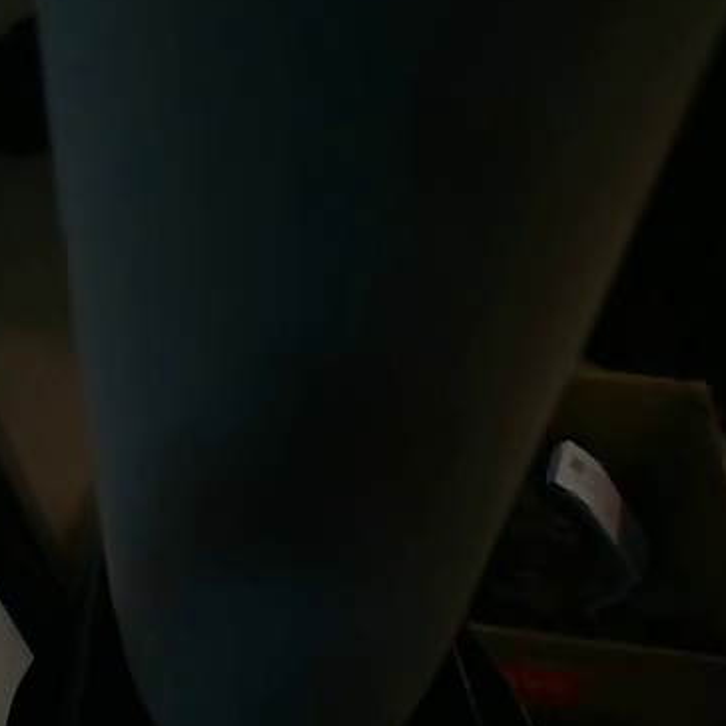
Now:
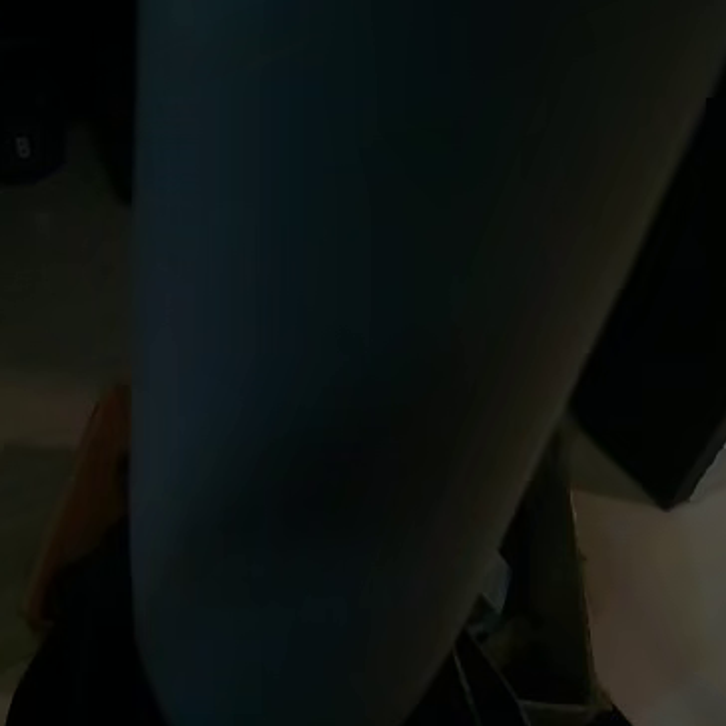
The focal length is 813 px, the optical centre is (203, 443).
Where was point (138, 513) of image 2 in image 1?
on the gripper
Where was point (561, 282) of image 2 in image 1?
on the gripper
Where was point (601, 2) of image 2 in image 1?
on the gripper
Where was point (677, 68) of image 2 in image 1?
on the gripper
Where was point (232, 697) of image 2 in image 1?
on the gripper
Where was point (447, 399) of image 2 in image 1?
on the gripper
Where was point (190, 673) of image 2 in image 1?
on the gripper
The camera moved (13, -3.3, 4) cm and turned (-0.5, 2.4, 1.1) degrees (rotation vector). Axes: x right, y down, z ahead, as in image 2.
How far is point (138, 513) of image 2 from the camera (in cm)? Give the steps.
In image 1: it moves with the camera, so can't triangulate
Depth by eye ≈ 6.1 cm
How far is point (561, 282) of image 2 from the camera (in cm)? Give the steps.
In image 1: it moves with the camera, so can't triangulate
Depth by eye ≈ 4.8 cm
